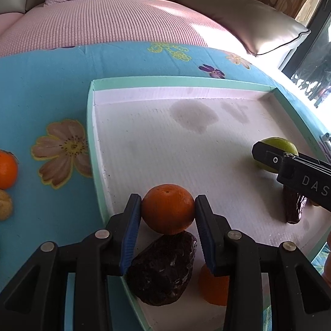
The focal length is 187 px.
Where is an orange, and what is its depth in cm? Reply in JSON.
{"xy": [168, 211], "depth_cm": 10.7}
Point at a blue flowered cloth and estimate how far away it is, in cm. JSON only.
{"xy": [11, 106], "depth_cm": 15.5}
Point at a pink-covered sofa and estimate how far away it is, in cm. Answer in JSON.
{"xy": [102, 24], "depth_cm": 31.3}
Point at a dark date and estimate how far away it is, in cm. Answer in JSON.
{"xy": [163, 269], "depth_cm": 8.9}
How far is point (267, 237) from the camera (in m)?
0.145
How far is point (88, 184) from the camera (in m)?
0.139
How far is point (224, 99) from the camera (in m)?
0.245
